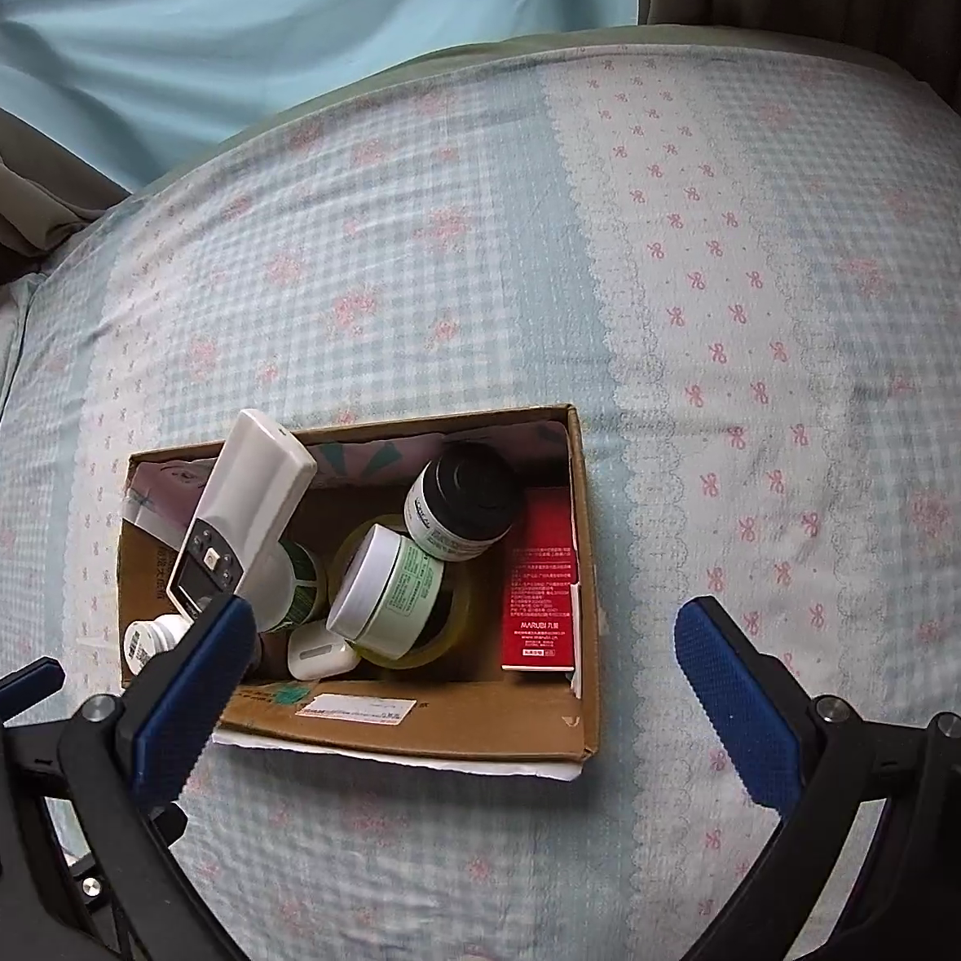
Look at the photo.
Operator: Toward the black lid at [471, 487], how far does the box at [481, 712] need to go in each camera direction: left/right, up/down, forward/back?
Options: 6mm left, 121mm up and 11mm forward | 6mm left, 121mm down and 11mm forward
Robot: 6mm left, 121mm up and 11mm forward
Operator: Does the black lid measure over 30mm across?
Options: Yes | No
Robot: Yes
